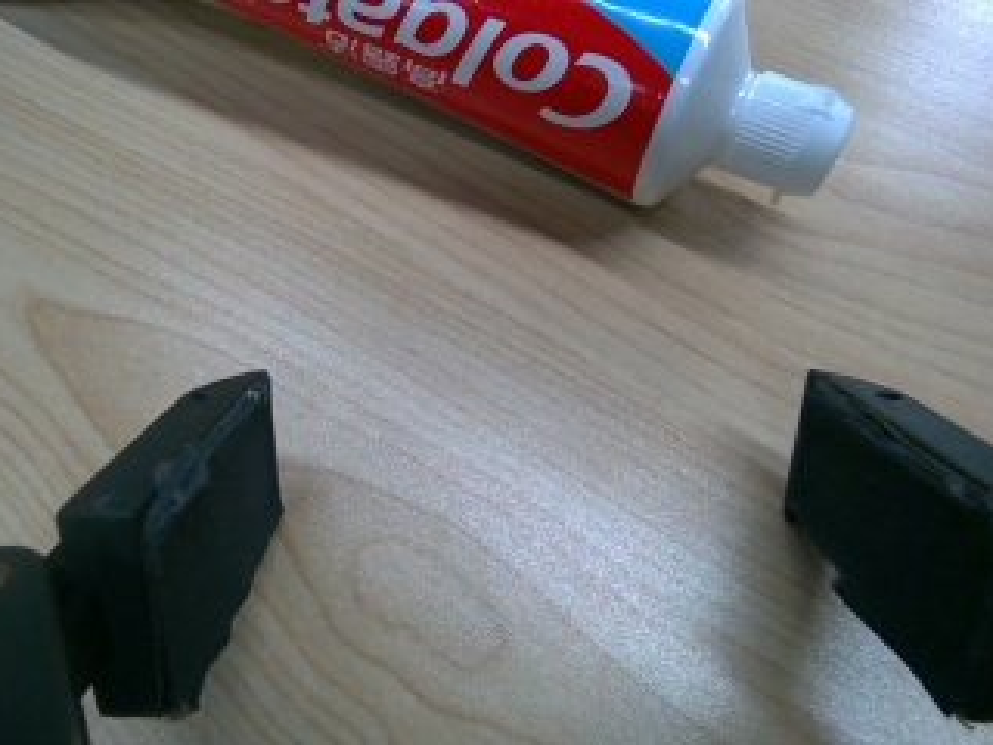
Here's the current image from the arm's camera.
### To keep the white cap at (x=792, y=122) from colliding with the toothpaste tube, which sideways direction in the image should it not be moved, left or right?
left

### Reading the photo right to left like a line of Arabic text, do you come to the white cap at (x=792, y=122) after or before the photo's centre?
before

